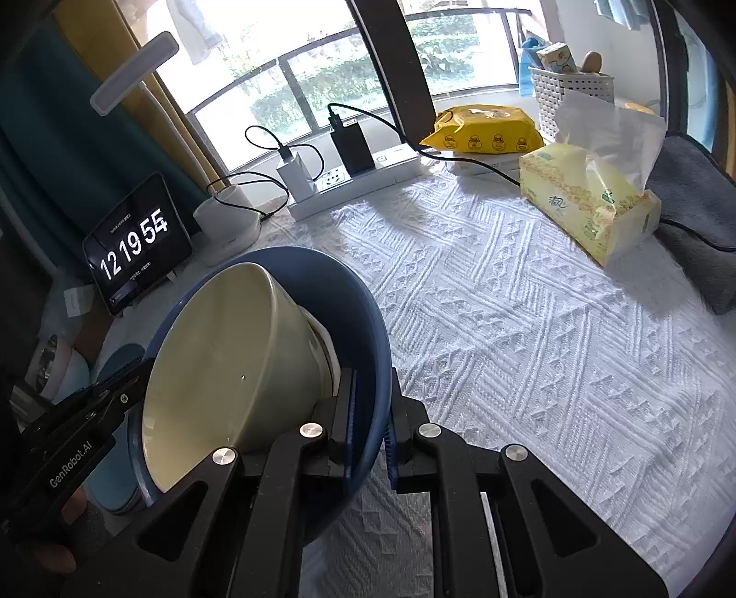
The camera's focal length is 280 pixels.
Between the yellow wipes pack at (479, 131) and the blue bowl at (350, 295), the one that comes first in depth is the blue bowl.
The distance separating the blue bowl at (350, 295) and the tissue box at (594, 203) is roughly 19 centimeters.
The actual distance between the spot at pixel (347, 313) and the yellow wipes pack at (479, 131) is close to 27 centimeters.
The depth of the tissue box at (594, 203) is 15 centimeters.
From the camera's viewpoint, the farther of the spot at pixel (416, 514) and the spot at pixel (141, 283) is the spot at pixel (141, 283).
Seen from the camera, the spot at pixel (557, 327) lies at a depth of 15 centimeters.
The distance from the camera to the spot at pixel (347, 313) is 14 centimeters.
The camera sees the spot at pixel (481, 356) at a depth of 17 centimeters.
